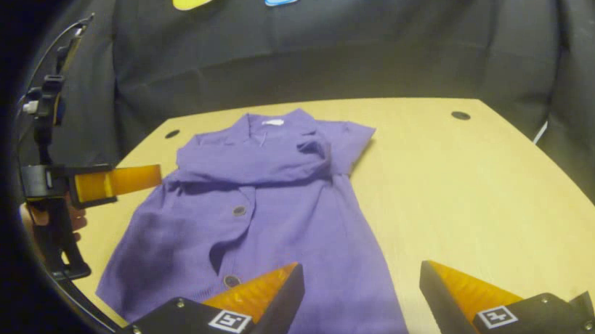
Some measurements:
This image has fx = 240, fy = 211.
How far back from the lens is point [184, 111] in mm? No need to be exact. -> ~816 millimeters
Find the distance between point [298, 38] and the camera. (in mm) No need to be exact. -> ~573 millimeters
I'd like the distance from the camera to point [261, 95]. (in mm) No need to be exact. -> ~715 millimeters
What's the camera depth reading for point [229, 71] in mm? No need to be exact. -> ~685 millimeters
Is point [442, 120] located more distant from the camera compared to point [450, 243]? -> yes
What's the length of the vector from point [261, 95] to point [444, 132] in mm? No need to be exact. -> ~554 millimeters
